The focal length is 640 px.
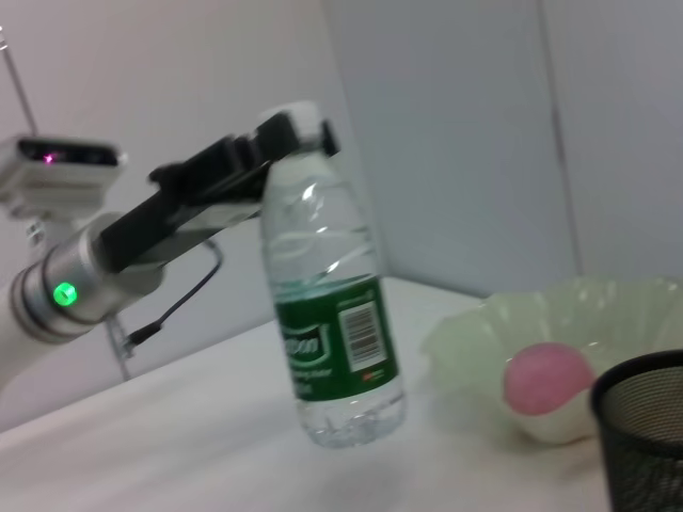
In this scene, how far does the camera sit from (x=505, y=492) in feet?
1.358

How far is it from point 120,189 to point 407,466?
0.499 metres

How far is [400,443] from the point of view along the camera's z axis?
1.646 ft

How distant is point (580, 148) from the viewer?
1.822 feet

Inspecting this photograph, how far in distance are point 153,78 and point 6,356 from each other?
43.9 centimetres

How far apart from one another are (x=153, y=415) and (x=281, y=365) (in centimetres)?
14.3

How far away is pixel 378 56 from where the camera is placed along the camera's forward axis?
0.784m

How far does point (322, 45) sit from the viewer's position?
2.853 feet

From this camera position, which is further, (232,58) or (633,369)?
(232,58)

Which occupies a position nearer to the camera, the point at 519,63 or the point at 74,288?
the point at 74,288

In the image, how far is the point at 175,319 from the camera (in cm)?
83.3

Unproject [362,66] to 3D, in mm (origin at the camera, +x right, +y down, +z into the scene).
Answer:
(17, -244, 827)

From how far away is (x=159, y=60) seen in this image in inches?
30.46

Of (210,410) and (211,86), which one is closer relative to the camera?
(210,410)

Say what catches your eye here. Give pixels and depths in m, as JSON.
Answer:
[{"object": "peach", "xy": [546, 380], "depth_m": 0.434}]

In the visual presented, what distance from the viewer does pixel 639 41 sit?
0.471 m

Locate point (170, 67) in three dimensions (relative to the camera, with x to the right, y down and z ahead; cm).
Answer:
(-21.4, -22.8, 78.1)

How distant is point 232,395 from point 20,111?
390 mm
